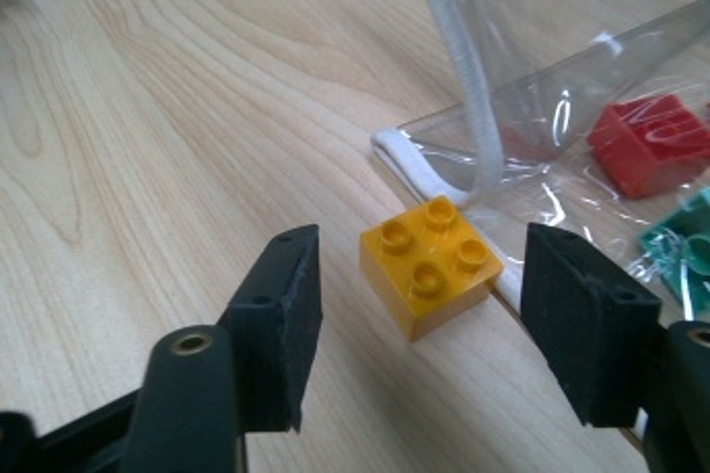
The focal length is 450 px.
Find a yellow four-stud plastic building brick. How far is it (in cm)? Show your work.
Position in the image: (431, 266)
Endpoints: (400, 217), (459, 311)
Apparent span = sqrt((459 - 400)^2 + (311 - 217)^2) = 111 px
Actual span: about 3.3 cm
Distance = focal length * actual span / apparent span = 450 * 3.3 / 111 = 13.4 cm
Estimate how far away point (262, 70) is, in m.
0.203
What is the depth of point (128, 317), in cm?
13.5
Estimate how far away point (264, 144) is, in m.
0.178
